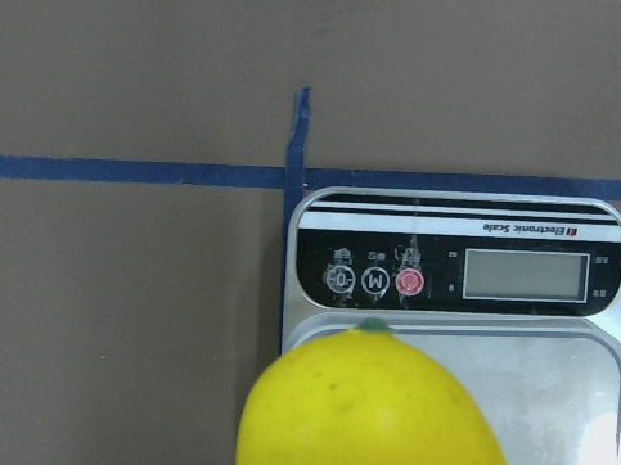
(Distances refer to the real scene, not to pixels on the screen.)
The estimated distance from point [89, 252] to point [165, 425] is 8.5 cm.
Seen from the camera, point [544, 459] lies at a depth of 24.0 cm.
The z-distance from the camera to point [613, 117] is 26.7 cm.
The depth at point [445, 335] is 23.8 cm.
